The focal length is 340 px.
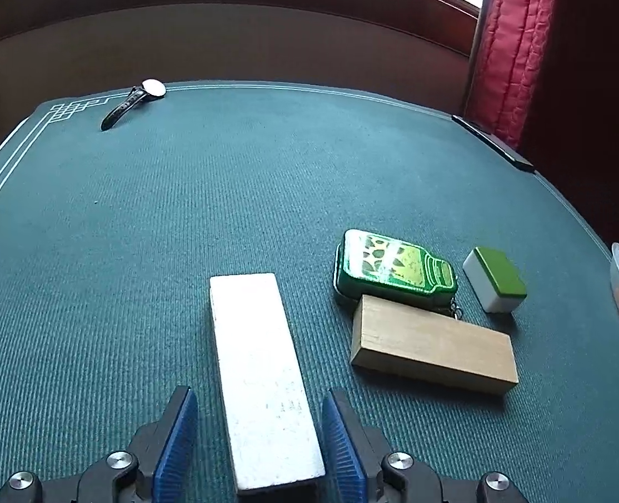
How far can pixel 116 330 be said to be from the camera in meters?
0.133

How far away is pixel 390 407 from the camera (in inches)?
5.32

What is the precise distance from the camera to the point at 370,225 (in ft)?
0.749

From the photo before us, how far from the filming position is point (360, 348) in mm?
138

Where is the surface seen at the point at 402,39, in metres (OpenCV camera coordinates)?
(0.211, -0.456, 0.617)

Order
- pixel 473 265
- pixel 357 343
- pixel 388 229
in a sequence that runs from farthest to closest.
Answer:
pixel 388 229 > pixel 473 265 > pixel 357 343

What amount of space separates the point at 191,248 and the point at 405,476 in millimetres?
153

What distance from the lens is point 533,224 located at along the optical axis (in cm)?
32.0

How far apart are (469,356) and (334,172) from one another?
178 mm

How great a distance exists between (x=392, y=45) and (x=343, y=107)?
0.353 m

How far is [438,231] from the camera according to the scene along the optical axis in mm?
245

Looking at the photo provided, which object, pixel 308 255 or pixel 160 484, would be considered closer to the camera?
pixel 160 484

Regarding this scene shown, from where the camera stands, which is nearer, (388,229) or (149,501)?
(149,501)

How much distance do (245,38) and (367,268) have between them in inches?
22.32

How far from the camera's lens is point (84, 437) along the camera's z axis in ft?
0.311

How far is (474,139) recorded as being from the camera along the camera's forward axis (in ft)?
1.643

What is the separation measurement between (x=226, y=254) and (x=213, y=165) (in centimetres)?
9.9

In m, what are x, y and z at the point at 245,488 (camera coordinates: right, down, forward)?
(-0.018, 0.072, 0.085)

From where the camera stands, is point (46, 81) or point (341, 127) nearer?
point (341, 127)

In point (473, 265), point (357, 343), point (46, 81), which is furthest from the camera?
point (46, 81)

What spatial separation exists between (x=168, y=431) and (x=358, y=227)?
171 mm

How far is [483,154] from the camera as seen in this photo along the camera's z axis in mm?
447

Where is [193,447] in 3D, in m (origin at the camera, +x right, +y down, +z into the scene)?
(-0.041, 0.070, 0.105)
